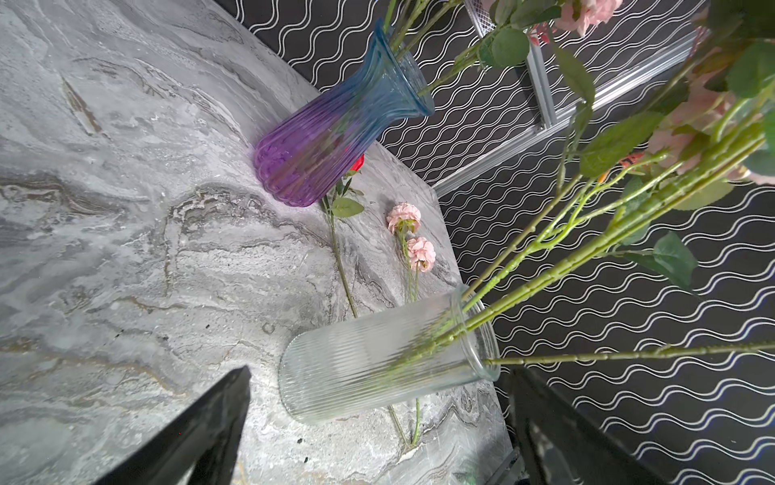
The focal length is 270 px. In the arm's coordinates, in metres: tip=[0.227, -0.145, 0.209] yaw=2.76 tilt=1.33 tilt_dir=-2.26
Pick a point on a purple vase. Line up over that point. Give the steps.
Purple vase: at (308, 152)
Going straight down, the gripper lands at: (154, 437)
Gap right in the image ≈ 0.011 m
Gap up in the image ≈ 0.249 m
Image right, in the arm's axes = (cos(yaw), sin(yaw)) = (cos(2.76), sin(2.76)) = (-0.928, 0.372)
Image up, in the arm's axes = (-sin(yaw), cos(yaw)) = (-0.372, -0.928)
Move = gap right · image right + gap up · image up = 0.011 · (-0.928, 0.372) + 0.249 · (-0.372, -0.928) = (-0.103, -0.227) m
New position = tip + move = (0.227, -0.145) + (-0.103, -0.227) = (0.124, -0.372) m
Length of the move = √((-0.103)² + (-0.227)²) = 0.249 m
Lined up before moving (within 0.02 m)? 0.249 ≥ 0.02, so no
